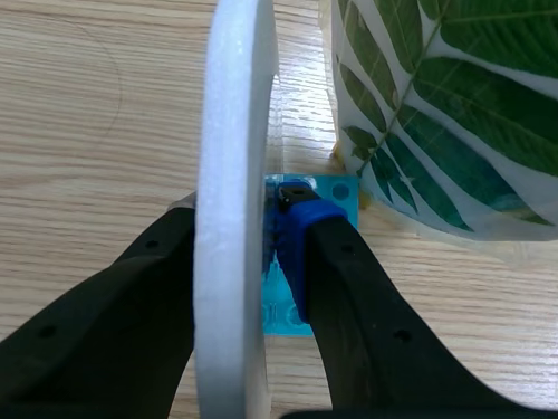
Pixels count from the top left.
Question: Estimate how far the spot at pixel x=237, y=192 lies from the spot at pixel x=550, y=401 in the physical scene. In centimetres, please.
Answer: 21.1

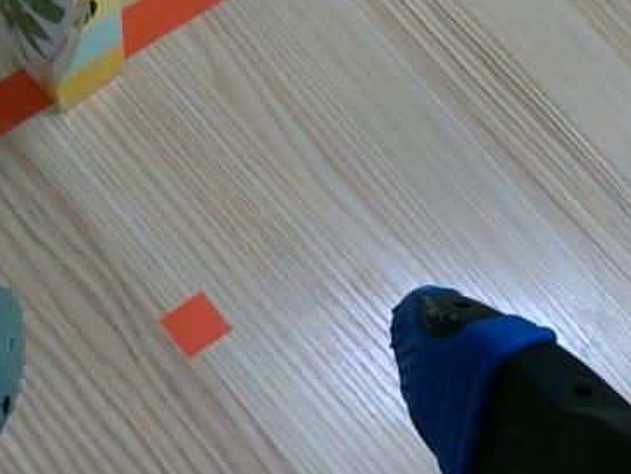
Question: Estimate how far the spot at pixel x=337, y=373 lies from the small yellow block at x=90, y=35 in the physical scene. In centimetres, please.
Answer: 15.5

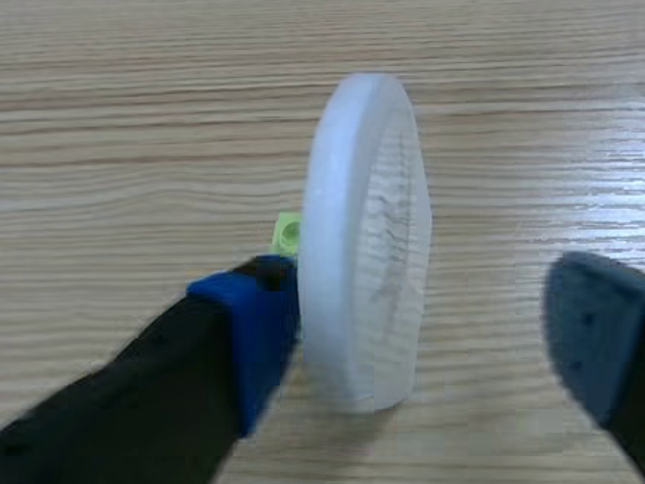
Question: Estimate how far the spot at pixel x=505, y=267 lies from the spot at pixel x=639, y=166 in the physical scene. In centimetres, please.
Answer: 4.9

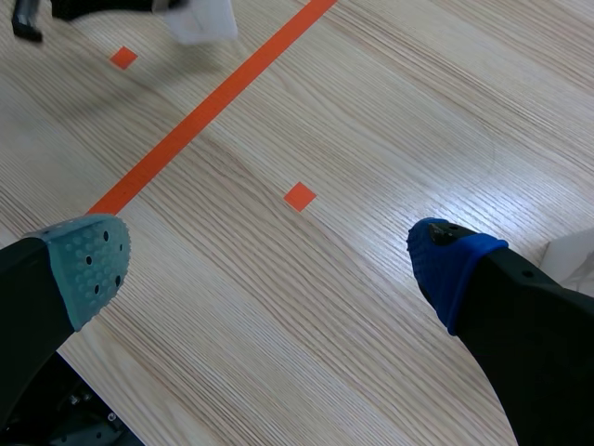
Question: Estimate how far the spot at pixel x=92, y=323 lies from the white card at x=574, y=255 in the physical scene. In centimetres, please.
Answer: 35.8

